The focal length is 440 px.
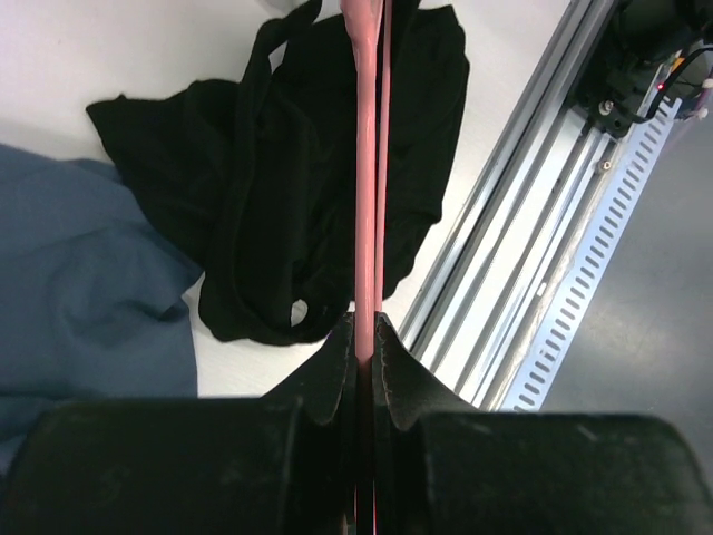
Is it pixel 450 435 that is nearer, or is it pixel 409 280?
pixel 450 435

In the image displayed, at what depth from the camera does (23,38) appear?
0.285 metres

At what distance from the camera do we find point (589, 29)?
0.401m

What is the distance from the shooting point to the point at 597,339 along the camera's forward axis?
41.6cm

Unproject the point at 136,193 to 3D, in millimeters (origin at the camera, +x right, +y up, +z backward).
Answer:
(-140, 46, -268)

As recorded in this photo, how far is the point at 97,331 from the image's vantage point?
0.271 meters

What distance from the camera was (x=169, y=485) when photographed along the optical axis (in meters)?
0.031

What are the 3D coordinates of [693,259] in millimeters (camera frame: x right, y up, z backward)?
(344, 9, -446)

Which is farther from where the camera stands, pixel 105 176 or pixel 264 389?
pixel 264 389

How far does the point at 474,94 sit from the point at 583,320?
233mm

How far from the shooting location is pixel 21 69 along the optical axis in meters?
0.285

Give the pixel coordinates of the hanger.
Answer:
[364, 167]

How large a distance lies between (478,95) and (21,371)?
392 mm

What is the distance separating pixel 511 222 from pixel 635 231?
0.459ft

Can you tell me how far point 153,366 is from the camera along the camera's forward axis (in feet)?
0.953

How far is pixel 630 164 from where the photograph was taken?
1.376ft

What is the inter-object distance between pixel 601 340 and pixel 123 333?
410 millimetres

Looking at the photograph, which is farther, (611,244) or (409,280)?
(611,244)
